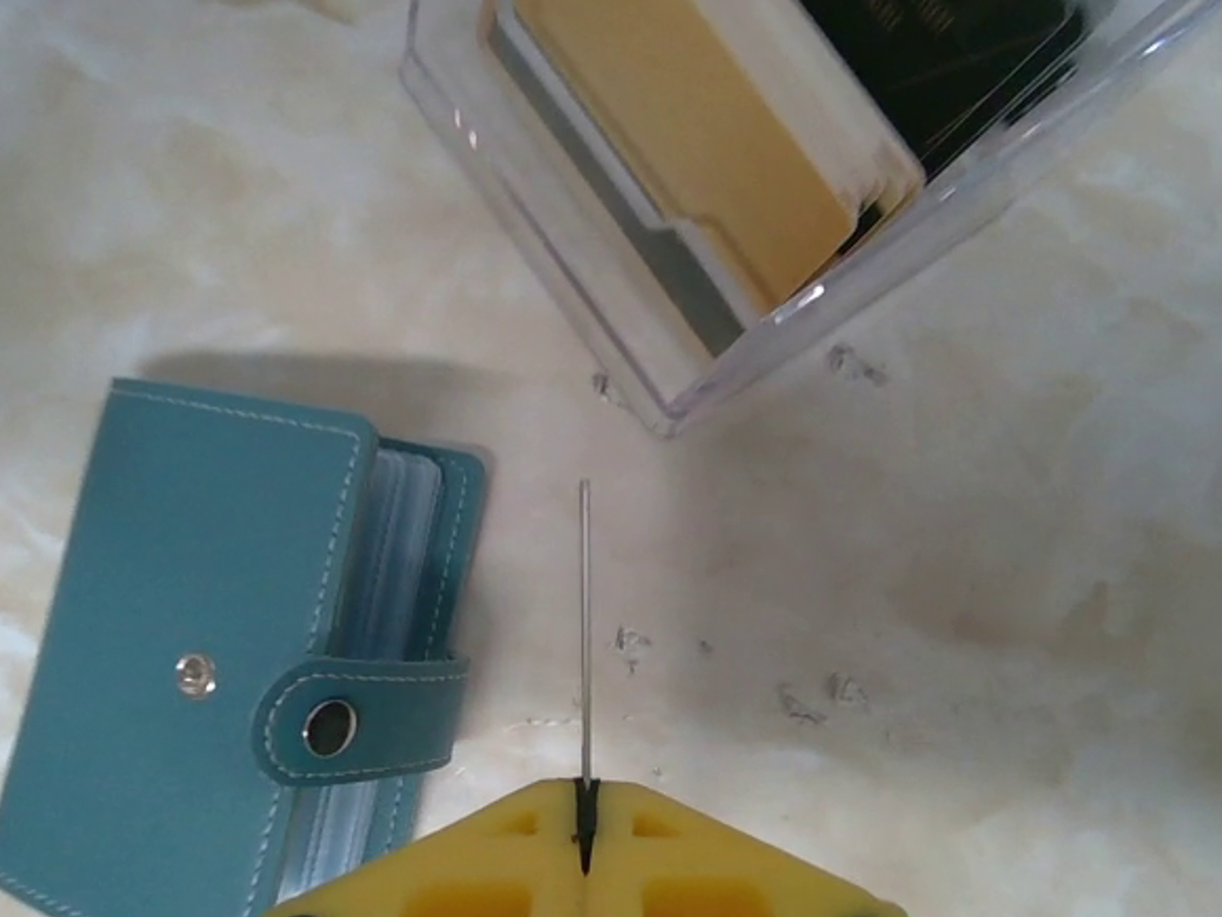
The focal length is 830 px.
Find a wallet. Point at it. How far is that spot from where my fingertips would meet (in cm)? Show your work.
Where the fingertips would meet: at (589, 828), depth ≈ 9.3 cm
Wallet: at (249, 684), depth ≈ 14.6 cm
Ahead = object depth - fingertip depth = 14.6 - 9.3 = 5.3 cm
Right of the fingertips ≈ -6.0 cm
Down from the fingertips ≈ -0.5 cm
Straight-line distance = √(ahead² + right² + down²) = √(5.3² + (-6.0)² + (-0.5)²) = 8.0 cm
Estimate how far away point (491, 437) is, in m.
0.183
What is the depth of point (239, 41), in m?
0.190
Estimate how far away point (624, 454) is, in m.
0.182
